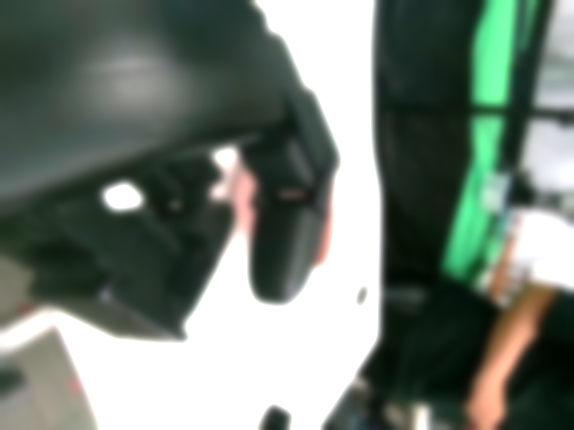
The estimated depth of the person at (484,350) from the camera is 87.4 centimetres.
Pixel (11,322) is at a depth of 87.1 centimetres.
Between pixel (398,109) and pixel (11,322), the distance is 110.8 centimetres.
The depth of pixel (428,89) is 84.1 centimetres.
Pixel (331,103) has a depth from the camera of 50.1 centimetres.
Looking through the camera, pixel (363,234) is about 68.9 centimetres away.
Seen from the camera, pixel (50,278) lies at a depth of 8.7 centimetres.
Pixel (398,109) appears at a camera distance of 90.8 centimetres.
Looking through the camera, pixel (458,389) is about 89.0 centimetres away.
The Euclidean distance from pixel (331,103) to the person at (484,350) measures 75.0 centimetres.
